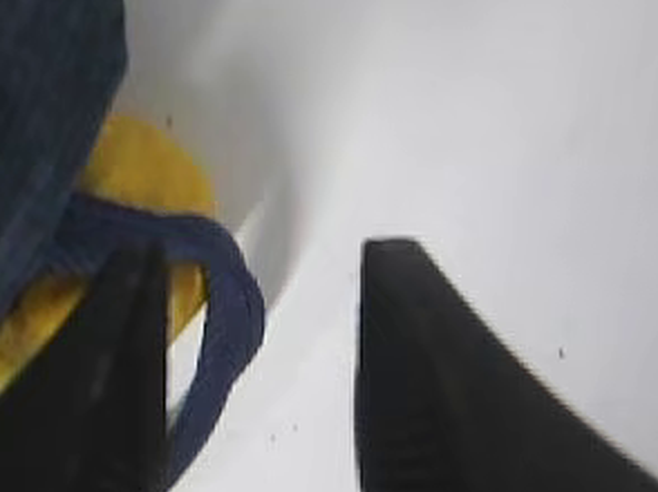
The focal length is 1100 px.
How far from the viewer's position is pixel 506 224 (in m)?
0.30

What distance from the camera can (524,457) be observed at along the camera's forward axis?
8.1 centimetres

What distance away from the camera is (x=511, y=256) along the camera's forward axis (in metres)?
0.30

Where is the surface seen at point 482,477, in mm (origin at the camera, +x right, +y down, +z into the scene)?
(10, 16, 79)

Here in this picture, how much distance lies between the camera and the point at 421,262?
0.11 meters

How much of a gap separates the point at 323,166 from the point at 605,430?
105 millimetres

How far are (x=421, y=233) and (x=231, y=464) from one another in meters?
0.08

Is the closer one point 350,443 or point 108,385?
point 108,385

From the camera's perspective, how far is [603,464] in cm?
8.2

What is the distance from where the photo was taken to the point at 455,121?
0.966ft

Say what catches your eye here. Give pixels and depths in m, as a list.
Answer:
- pear (153, 168): 0.279 m

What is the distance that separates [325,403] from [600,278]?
82 mm

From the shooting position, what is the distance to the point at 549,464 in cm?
8.1

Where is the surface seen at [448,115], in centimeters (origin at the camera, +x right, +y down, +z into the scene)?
(3.2, -3.5, 29.4)

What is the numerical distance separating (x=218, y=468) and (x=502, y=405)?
0.23m

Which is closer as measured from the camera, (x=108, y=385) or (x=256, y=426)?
(x=108, y=385)

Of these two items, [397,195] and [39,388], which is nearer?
[39,388]

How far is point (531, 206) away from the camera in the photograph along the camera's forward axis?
30.0 cm
